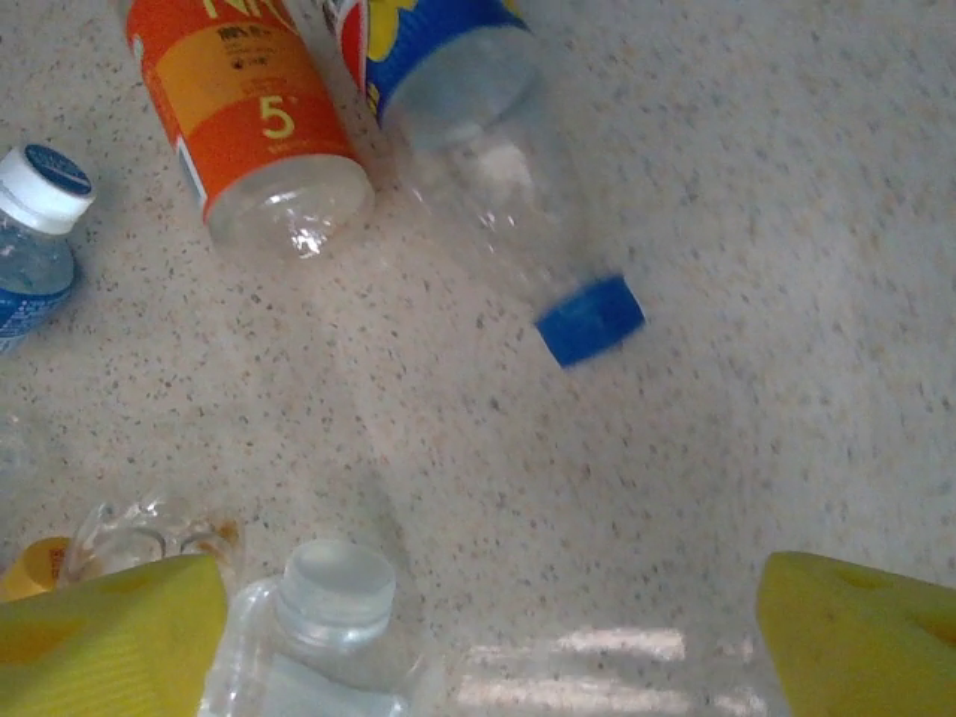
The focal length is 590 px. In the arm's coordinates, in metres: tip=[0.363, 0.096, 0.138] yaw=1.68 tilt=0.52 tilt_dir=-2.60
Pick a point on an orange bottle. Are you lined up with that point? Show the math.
Orange bottle: pixel (247, 126)
Where the gripper would land: (567, 460)
Offset right in the image: about -0.090 m
Offset up in the image: about 0.109 m
Image right, in the arm's axes = (cos(yaw), sin(yaw)) = (cos(1.68), sin(1.68)) = (-0.109, 0.994)
Image up, in the arm's axes = (-sin(yaw), cos(yaw)) = (-0.994, -0.109)
Move = offset right * image right + offset up * image up = -0.090 * (-0.109, 0.994) + 0.109 * (-0.994, -0.109) = (-0.099, -0.101) m
New position = tip + move = (0.363, 0.096) + (-0.099, -0.101) = (0.264, -0.005) m
Distance to move = sqrt((-0.099)^2 + (-0.101)^2) = 0.141 m
Lined up (within 0.02 m)? 0.141 >= 0.02, so no
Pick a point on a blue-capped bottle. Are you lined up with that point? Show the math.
Blue-capped bottle: pixel (475, 112)
Where the gripper would land: (567, 460)
Offset right in the image: about -0.018 m
Offset up in the image: about 0.107 m
Image right, in the arm's axes = (cos(yaw), sin(yaw)) = (cos(1.68), sin(1.68)) = (-0.109, 0.994)
Image up, in the arm's axes = (-sin(yaw), cos(yaw)) = (-0.994, -0.109)
Move = offset right * image right + offset up * image up = -0.018 * (-0.109, 0.994) + 0.107 * (-0.994, -0.109) = (-0.104, -0.030) m
New position = tip + move = (0.363, 0.096) + (-0.104, -0.030) = (0.259, 0.066) m
Distance to move = sqrt((-0.104)^2 + (-0.030)^2) = 0.108 m
Lined up (within 0.02 m)? 0.108 >= 0.02, so no
